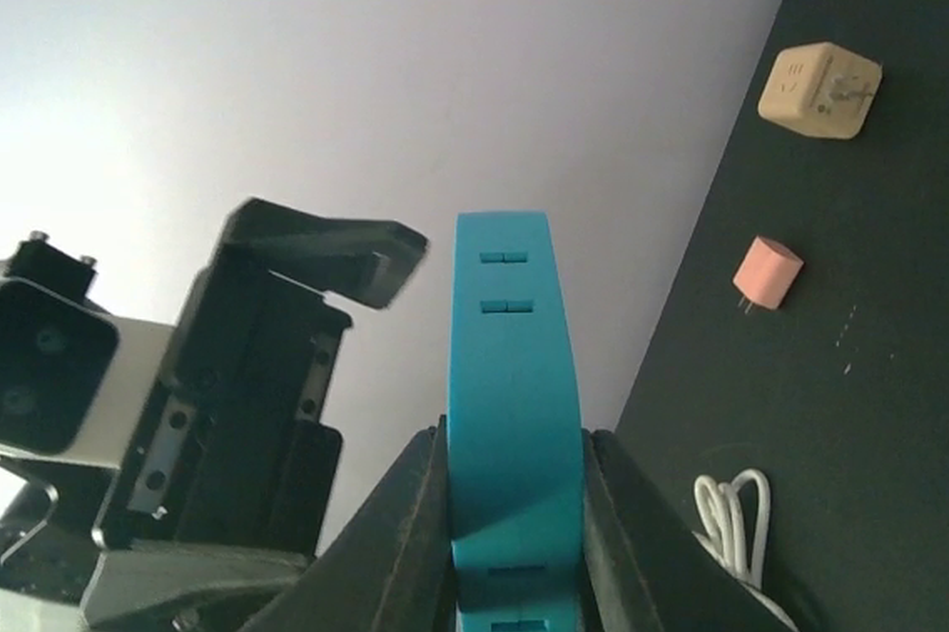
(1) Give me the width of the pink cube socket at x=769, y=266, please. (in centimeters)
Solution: 3.8 cm wide.
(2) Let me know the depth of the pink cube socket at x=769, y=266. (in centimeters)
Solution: I'd estimate 49.2 cm.
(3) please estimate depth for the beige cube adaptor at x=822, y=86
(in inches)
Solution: 18.3 in or so.
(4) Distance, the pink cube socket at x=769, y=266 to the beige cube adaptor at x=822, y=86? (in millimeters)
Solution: I get 136 mm.
